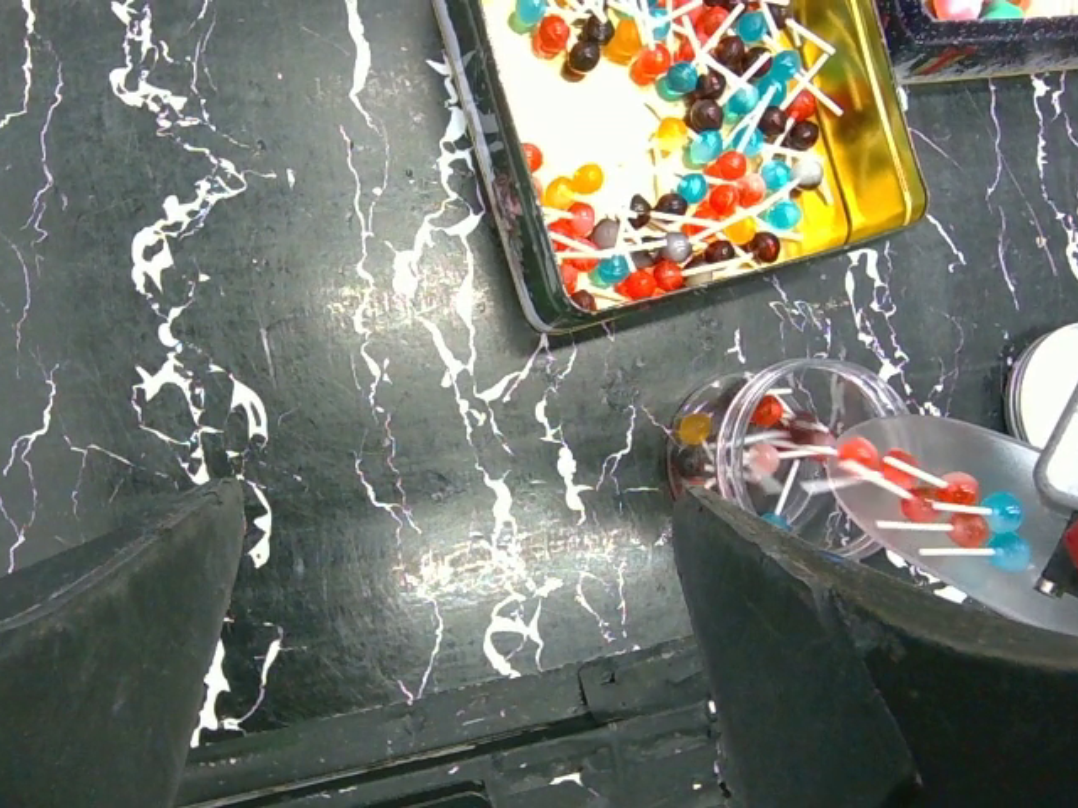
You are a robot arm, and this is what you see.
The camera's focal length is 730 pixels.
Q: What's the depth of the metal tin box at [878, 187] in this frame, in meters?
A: 0.325 m
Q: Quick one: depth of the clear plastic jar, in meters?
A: 0.311 m
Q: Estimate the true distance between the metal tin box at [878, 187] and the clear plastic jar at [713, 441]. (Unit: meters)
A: 0.140 m
